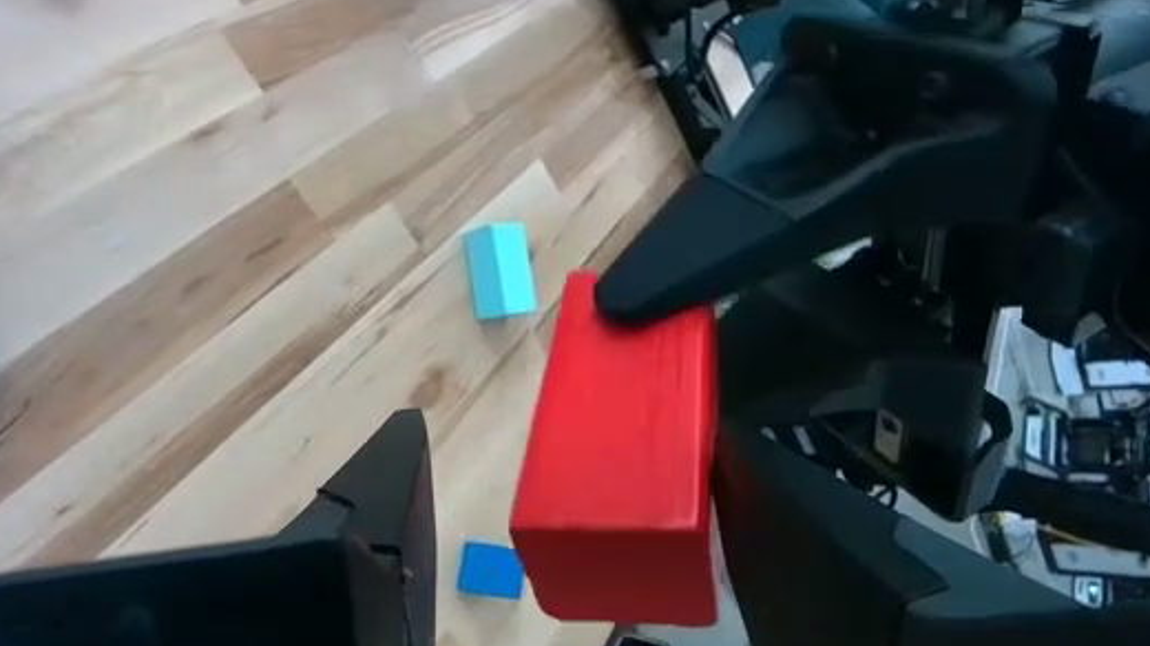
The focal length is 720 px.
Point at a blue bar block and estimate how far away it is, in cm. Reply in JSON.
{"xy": [489, 569], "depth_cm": 45.4}
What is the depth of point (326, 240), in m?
0.420
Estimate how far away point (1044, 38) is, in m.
0.127
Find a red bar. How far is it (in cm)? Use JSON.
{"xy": [613, 483], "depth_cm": 10.9}
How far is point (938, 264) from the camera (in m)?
0.170
